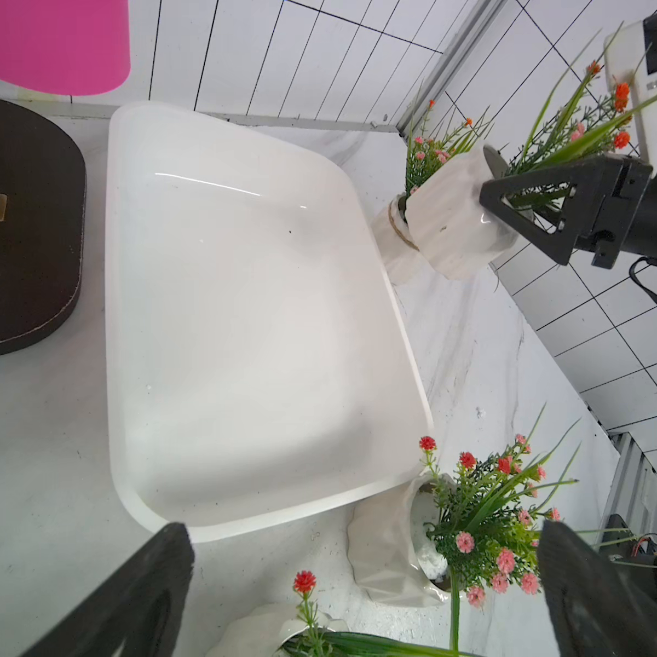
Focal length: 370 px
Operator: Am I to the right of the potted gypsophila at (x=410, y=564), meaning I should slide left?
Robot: No
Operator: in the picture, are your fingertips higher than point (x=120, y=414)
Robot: No.
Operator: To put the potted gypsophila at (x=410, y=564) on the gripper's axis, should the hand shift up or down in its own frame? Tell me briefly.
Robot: Shift down.
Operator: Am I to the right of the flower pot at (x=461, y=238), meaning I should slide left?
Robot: No
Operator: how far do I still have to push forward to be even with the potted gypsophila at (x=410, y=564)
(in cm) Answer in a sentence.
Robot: The along-axis distance from the fingertips to the potted gypsophila at (x=410, y=564) works out to 10.1 cm.
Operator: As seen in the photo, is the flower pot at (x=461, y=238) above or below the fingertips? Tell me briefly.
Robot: In the photo, the flower pot at (x=461, y=238) is above the fingertips.
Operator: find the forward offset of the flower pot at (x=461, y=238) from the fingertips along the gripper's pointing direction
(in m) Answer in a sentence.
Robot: In the pointing direction, the distance still to close between the jaws and the flower pot at (x=461, y=238) is 0.247 m.
